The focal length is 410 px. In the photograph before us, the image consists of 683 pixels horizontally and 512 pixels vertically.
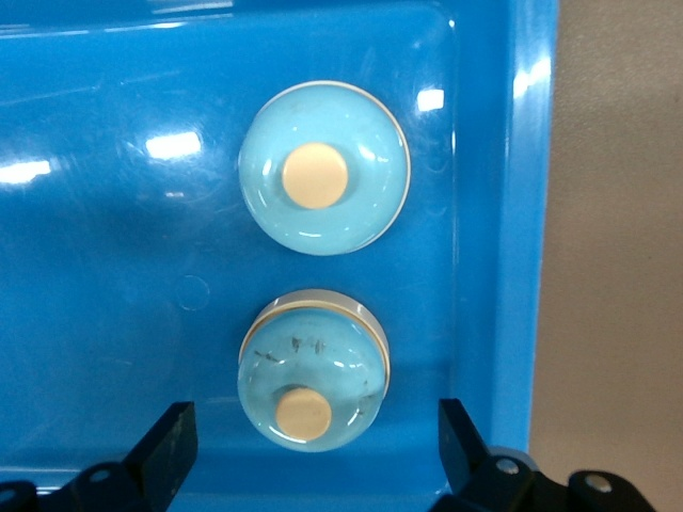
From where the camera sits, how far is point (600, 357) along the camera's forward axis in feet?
0.59

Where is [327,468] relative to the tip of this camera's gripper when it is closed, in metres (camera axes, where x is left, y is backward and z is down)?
(-0.003, -0.035, 0.043)

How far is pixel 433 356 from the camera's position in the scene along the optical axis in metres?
0.18

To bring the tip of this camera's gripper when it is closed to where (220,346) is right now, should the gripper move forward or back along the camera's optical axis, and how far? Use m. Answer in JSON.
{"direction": "forward", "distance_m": 0.024}

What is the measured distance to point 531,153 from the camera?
0.13 meters

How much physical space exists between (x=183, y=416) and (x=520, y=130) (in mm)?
144

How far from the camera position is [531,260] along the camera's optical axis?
5.44 inches

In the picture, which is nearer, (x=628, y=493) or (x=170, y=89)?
(x=628, y=493)

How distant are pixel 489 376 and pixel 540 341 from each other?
42 mm

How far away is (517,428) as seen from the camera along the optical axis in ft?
0.50

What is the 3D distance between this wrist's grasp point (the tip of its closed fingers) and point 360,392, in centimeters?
2.6

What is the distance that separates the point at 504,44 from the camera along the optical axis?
12.5 cm

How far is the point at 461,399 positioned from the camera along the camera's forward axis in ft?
0.58

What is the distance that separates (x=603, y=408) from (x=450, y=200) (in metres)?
0.12

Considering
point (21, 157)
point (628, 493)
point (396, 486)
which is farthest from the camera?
point (396, 486)

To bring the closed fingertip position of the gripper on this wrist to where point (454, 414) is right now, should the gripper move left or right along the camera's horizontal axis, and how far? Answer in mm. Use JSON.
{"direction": "right", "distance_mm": 46}

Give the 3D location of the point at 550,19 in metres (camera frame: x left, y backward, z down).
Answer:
(-0.061, -0.120, -0.070)

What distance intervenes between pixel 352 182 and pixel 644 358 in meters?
0.15

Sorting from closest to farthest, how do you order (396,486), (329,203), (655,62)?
1. (329,203)
2. (655,62)
3. (396,486)

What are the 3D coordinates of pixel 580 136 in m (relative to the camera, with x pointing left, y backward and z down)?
(-0.091, -0.158, -0.047)

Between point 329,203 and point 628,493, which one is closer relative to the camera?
point 628,493

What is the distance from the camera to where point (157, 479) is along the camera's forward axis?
118 millimetres

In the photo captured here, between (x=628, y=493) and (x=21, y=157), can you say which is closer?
(x=628, y=493)

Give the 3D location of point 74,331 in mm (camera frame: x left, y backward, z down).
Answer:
(125, -190, 34)

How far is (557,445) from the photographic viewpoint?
192mm

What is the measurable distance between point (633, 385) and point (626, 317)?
3.3 centimetres
